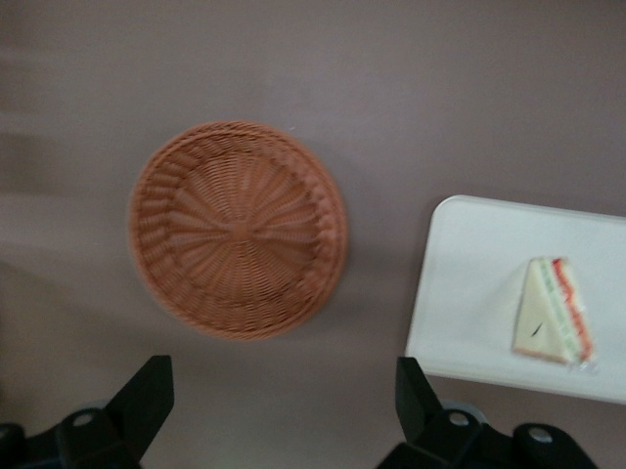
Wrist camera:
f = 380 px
Comparing the surface at column 246, row 46 and the surface at column 342, row 391, the smaller distance from the camera belongs to the surface at column 246, row 46.
As the crow flies, the surface at column 225, row 164 to the surface at column 246, row 46 is 0.160 m.
Relative to the camera, the surface at column 225, row 164 sits at a depth of 0.522 m.
Looking through the camera, the surface at column 160, row 265 is about 0.535 m away.
The surface at column 603, row 68 sits 0.486 m from the camera.
